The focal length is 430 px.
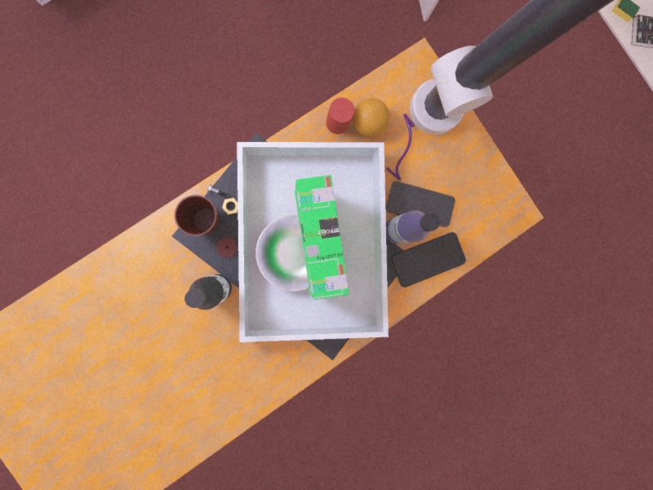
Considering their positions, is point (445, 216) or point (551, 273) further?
point (551, 273)

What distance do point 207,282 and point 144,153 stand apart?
3.815 feet

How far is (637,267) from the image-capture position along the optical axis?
6.175 feet

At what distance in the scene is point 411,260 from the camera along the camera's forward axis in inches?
37.33

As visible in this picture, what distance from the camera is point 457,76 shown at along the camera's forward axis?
0.777m

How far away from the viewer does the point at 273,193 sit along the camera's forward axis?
930 millimetres

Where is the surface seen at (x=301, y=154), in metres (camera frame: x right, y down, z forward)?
(-0.054, -0.197, 0.930)

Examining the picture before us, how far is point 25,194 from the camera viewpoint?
5.458 ft

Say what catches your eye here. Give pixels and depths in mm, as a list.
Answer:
- gear (224, 244): 913 mm
- cylinder (339, 115): 868 mm
- cup (196, 216): 914 mm
- bottle (208, 291): 736 mm

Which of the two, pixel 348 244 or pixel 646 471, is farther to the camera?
pixel 646 471

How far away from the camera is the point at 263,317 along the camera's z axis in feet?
3.022

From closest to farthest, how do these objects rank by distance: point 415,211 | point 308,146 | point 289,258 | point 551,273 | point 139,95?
point 415,211
point 308,146
point 289,258
point 139,95
point 551,273

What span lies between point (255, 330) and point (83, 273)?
1.248 ft

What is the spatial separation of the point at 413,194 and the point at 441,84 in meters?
0.242

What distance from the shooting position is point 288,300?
0.927m

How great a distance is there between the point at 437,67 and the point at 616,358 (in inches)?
67.40

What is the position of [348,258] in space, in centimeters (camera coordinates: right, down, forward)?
(5.0, 3.0, 94.1)

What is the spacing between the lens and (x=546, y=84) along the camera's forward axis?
1.868 meters
